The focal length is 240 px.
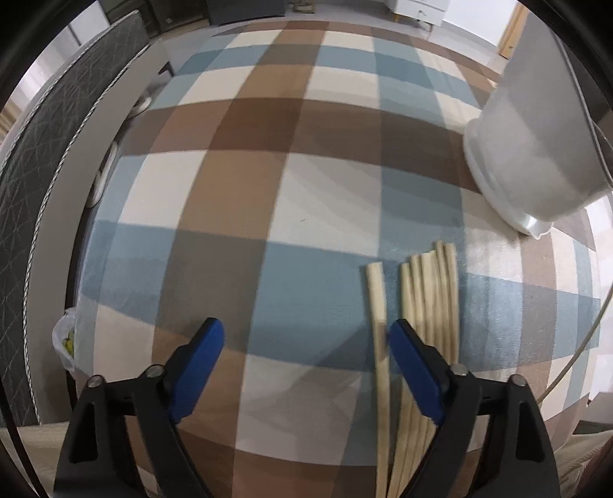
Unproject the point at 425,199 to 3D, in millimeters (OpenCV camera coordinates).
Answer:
(79, -41, 138)

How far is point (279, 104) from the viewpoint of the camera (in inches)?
6.32

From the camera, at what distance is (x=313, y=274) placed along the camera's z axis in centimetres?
12.8

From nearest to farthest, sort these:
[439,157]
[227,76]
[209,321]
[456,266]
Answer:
[209,321] → [456,266] → [439,157] → [227,76]

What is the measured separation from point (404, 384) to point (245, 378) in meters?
0.088

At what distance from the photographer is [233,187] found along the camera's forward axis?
0.142m

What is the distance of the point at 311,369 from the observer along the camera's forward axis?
11.6cm

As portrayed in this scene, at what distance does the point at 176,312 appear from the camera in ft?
0.405

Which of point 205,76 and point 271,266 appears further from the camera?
point 205,76

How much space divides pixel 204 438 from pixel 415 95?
319 mm

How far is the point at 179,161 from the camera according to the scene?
0.149 metres

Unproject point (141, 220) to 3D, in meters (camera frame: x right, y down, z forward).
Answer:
(-0.118, -0.030, 0.139)

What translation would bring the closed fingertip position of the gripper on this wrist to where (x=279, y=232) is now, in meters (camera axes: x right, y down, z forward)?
(-0.015, -0.051, 0.003)

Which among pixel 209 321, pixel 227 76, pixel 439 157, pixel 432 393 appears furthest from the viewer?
pixel 227 76

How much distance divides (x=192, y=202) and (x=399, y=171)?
140 millimetres

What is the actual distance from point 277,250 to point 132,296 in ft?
0.343

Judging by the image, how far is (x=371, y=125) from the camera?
0.503ft

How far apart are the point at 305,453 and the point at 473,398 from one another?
100mm

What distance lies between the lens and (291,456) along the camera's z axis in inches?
4.03

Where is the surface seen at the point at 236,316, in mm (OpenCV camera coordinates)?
(-37, 30, 123)

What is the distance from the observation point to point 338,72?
0.173m

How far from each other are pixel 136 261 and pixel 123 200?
0.196 ft

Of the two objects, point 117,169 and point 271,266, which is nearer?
point 271,266

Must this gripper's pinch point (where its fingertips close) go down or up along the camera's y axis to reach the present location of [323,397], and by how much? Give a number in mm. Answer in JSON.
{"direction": "down", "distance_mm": 38}

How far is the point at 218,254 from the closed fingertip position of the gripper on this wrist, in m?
0.063

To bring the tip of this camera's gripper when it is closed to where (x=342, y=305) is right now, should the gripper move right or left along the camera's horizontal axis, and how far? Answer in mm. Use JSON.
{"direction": "right", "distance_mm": 20}

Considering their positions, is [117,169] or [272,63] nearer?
[117,169]
